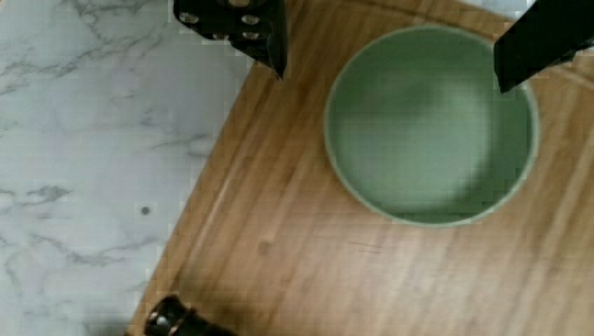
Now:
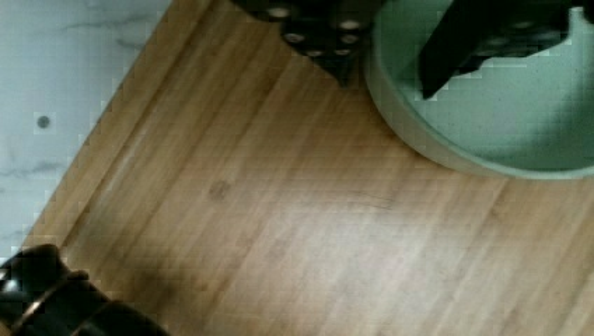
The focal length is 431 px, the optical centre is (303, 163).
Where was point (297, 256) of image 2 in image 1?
[320, 289]
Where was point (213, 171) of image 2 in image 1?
[259, 236]
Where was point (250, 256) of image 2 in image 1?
[288, 292]
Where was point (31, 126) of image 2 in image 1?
[138, 214]
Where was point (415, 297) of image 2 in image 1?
[402, 312]
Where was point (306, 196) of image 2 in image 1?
[321, 248]
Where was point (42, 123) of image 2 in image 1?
[144, 212]
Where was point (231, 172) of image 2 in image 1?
[271, 236]
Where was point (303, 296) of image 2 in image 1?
[326, 316]
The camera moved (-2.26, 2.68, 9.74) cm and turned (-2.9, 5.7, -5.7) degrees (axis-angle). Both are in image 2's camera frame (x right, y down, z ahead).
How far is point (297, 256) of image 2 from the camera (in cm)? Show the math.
Same point in image 1: (320, 289)
Lens distortion: small
Corrected for the turn = (320, 289) rotated by (2.9, -5.7, 5.7) degrees = (266, 265)
Disparity in x = 266 - 297 = -31 px
Pixels from centre = 266 - 303 = -37 px
Depth = (focal length · move right - pixels from centre · move ahead) / disparity = (431 · (-2.26) - (-37) · 9.74) / (-31) = (-974.06 - (-360.38)) / (-31) = -613.68 / (-31) = 19.8 cm
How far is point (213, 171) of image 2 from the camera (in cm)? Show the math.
Same point in image 1: (259, 236)
Lens distortion: small
Corrected for the turn = (259, 236) rotated by (2.9, -5.7, 5.7) degrees = (210, 208)
Disparity in y = 208 - 171 = 37 px
Pixels from centre = 208 - 163 = 45 px
Depth = (focal length · move down - pixels from centre · move ahead) / disparity = (431 · 2.68 - 45 · 9.74) / 37 = (1155.08 - 438.3) / 37 = 716.78 / 37 = 19.4 cm
